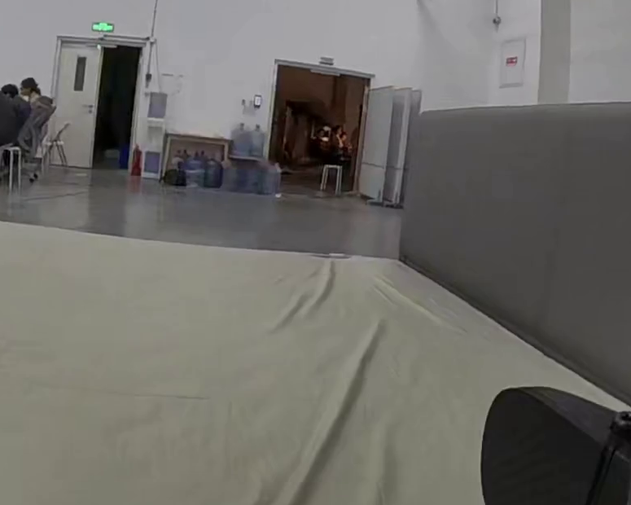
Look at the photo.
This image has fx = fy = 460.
distance from camera to pixel (x=227, y=290) (cm): 107
deeper of pixel (x=50, y=53) and pixel (x=313, y=355): pixel (x=50, y=53)
pixel (x=561, y=169) depth (cm): 87
camera proximity pixel (x=443, y=161) vs pixel (x=320, y=11): pixel (x=443, y=161)
estimated depth of pixel (x=410, y=275) (cm): 140
